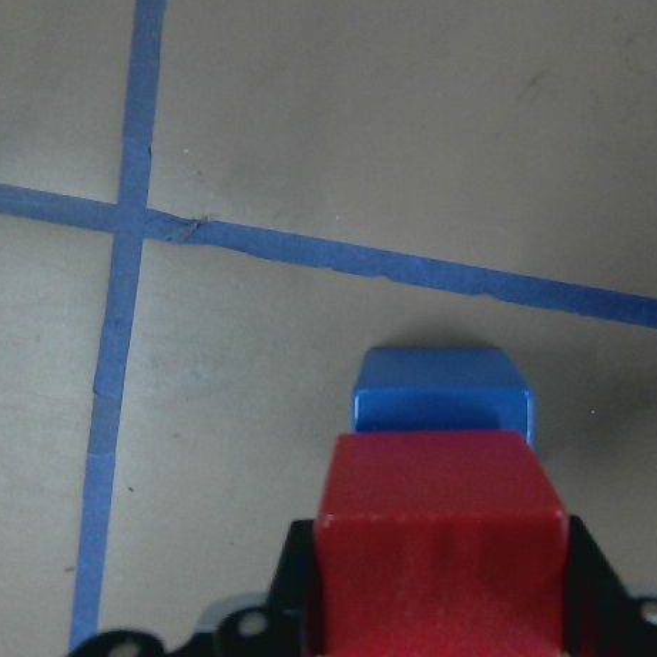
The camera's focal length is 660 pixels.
forward distance from fingertips along the tool axis to the blue block at [408, 389]: 22 mm
TCP correction for the blue block at [408, 389]: left 6 mm, up 35 mm
tool tip to the red block at [443, 525]: 36 mm
